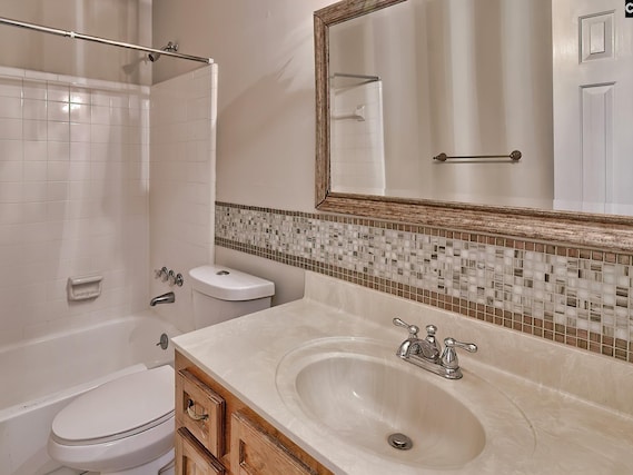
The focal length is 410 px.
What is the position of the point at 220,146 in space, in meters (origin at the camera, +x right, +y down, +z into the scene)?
(-0.45, -0.43, 1.91)

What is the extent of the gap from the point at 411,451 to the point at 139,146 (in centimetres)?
223

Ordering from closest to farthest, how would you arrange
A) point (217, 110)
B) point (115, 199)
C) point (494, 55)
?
point (494, 55) < point (217, 110) < point (115, 199)

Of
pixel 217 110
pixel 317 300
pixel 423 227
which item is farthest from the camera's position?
pixel 217 110

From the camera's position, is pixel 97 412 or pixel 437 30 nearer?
pixel 437 30

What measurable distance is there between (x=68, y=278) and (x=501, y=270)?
2.22m

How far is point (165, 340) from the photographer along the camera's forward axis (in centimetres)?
213

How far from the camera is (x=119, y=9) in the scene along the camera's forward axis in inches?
91.9

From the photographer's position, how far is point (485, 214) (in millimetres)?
981

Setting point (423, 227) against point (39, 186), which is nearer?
point (423, 227)

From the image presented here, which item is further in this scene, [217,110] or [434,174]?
[217,110]

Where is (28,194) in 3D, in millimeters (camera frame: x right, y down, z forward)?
(-1479, -223, 2064)

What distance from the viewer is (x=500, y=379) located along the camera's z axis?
3.11ft

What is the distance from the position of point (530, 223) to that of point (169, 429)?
1.34 metres

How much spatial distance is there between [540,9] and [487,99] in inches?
7.7

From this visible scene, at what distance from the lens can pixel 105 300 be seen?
2.39 m

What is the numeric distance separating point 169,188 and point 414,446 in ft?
6.06

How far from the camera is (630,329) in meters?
0.82

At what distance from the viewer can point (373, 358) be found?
41.6 inches

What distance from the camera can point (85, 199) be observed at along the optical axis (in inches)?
89.1

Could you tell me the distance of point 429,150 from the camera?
3.61 feet

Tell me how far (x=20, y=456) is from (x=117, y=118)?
1.72m

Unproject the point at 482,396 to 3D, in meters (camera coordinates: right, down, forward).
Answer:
(0.35, 0.33, 0.88)
